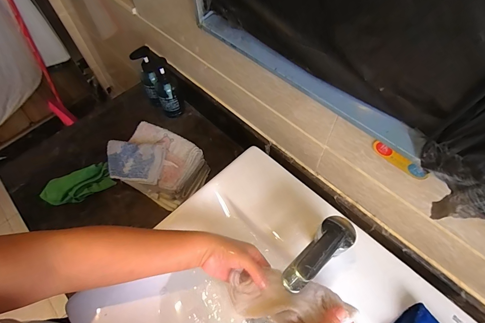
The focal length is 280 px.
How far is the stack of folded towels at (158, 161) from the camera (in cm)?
65.7
